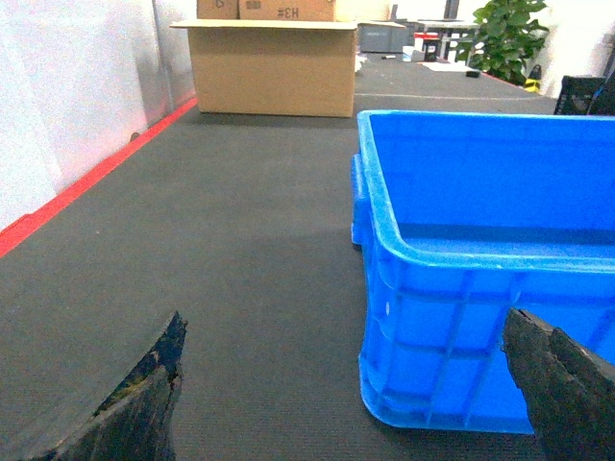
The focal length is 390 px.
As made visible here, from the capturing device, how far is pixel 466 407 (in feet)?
0.948

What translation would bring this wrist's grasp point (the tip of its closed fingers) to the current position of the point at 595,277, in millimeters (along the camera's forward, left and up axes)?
(108, -142, 2)

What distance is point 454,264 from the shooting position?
20.8 centimetres

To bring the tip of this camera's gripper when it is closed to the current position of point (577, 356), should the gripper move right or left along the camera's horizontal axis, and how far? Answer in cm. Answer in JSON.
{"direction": "right", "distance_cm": 4.4}

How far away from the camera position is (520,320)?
3.78 inches

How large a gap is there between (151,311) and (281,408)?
18.8cm

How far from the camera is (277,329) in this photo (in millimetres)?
397

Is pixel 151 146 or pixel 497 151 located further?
pixel 151 146

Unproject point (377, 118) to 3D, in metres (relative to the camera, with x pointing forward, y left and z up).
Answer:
(0.479, -0.074, 0.149)

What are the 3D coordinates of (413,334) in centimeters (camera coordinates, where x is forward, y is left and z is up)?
(25.3, -6.3, -6.3)

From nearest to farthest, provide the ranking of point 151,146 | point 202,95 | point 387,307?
1. point 387,307
2. point 151,146
3. point 202,95

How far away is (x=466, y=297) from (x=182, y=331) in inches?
6.95

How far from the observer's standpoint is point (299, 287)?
45.6 cm

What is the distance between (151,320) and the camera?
407mm

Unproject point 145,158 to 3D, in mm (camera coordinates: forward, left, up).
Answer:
(829, 366, 172)

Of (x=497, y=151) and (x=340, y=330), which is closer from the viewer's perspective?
(x=340, y=330)

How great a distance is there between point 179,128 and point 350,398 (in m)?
0.898

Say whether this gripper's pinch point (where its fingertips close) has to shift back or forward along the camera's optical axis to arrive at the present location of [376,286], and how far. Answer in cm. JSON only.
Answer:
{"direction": "forward", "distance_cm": 17.2}

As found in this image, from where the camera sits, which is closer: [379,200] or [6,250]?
[379,200]

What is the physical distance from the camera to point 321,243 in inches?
21.26

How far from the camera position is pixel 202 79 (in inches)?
42.95

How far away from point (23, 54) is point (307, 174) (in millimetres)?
497

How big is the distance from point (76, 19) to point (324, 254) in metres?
0.684

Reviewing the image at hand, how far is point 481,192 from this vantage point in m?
0.528

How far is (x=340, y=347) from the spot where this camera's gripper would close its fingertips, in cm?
29.0

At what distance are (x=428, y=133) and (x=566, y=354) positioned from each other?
1.457 ft

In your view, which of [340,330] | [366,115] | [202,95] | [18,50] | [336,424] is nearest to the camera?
[336,424]
